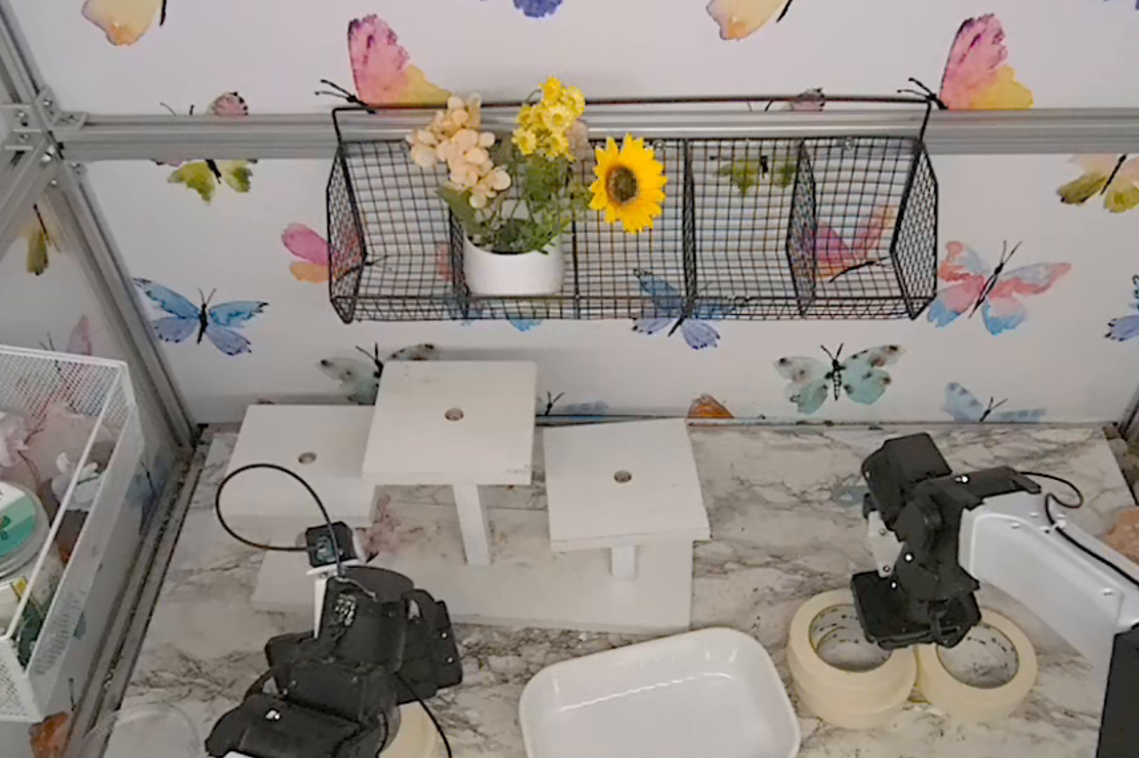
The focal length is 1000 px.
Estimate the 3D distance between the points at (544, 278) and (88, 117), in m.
0.47
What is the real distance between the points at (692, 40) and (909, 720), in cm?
67.4
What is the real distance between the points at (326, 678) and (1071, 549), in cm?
47.8
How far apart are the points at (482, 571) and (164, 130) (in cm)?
52.4
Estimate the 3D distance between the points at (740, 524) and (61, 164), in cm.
77.7
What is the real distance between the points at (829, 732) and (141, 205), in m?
0.87
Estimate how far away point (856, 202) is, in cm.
99.0
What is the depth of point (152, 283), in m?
1.11
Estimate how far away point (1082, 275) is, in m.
1.10
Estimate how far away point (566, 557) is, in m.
1.08
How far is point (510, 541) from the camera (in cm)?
110.8
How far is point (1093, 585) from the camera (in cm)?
60.0
